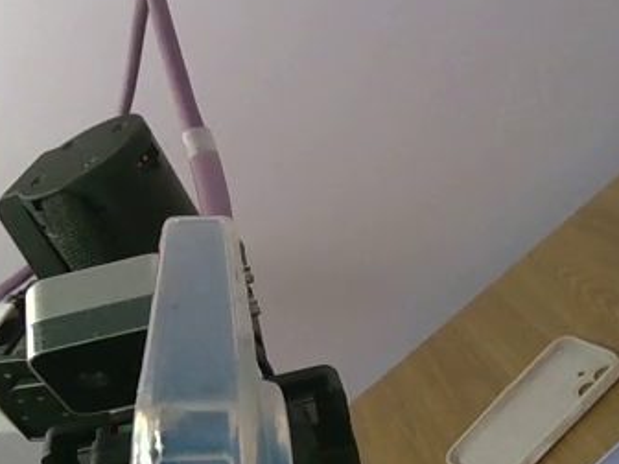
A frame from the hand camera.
Between pixel (415,253) and pixel (455,24), what's the distance in cm? Round it. Say it as you would aloud.
Answer:
twenty-four centimetres
Pixel (128,199) — depth in cm? Round it. Say it as you would aloud.
Answer:
twenty-six centimetres
Pixel (570,372) to pixel (128,199), how far in cm? Round it. Say it as you would aloud.
Answer:
forty-seven centimetres
So how far is pixel (402,264) from pixel (472,452) in cm? Round it. Say it as you would aloud.
Answer:
twenty-six centimetres
Looking at this photo, would you say pixel (402,264) is nearer to the camera than pixel (472,452)?
Answer:
nope
What's the z-distance of pixel (415,253) from the camera in cm? Round it. Say it as you would aloud.
Answer:
eighty-three centimetres
Determine whether pixel (570,372) or pixel (282,339) is closer to the camera.
Answer:
pixel (570,372)
How far is pixel (455,24) from me, looking through this camera in cm? Round it. Say it as you would aloud.
Answer:
seventy-seven centimetres
